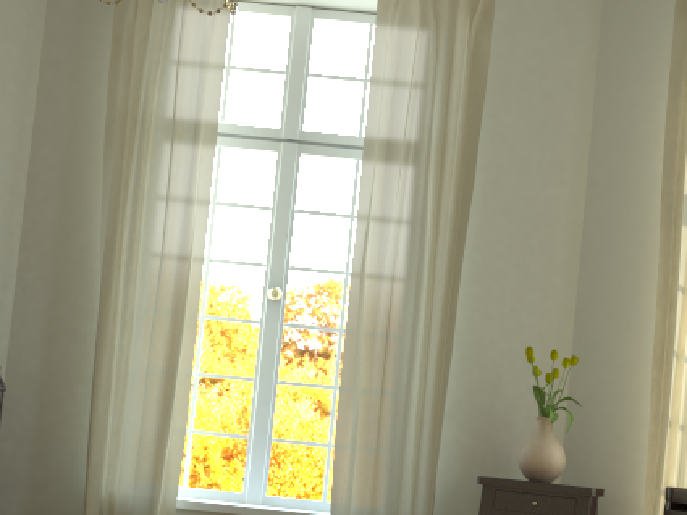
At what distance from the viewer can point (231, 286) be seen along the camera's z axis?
7.21 meters

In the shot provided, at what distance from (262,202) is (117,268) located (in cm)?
94

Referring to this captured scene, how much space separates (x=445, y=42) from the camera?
6923 mm

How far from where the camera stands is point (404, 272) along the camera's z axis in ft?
22.2

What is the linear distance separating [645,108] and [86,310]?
2.80 m

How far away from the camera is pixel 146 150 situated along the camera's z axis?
6.80 meters

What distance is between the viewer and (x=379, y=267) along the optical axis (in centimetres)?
678

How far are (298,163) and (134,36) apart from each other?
106cm

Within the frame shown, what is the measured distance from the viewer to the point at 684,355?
637 cm

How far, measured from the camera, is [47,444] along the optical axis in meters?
6.74

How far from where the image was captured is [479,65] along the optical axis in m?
6.92

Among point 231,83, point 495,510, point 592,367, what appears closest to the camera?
point 495,510

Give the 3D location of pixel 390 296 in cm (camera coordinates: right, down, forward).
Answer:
(22, 18, 677)

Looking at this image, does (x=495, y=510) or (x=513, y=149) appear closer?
(x=495, y=510)

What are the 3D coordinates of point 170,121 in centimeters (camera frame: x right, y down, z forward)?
(-82, -64, 680)

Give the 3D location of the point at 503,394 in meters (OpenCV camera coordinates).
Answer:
(0.76, 0.66, 6.90)

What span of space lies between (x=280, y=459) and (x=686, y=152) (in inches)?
94.6

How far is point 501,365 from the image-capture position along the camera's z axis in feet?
22.7

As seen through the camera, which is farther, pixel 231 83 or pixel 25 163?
pixel 231 83

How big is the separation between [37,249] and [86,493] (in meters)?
1.22

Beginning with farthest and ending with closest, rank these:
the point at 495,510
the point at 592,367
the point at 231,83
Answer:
the point at 231,83 → the point at 592,367 → the point at 495,510

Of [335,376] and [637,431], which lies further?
[335,376]

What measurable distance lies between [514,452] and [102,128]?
252 cm
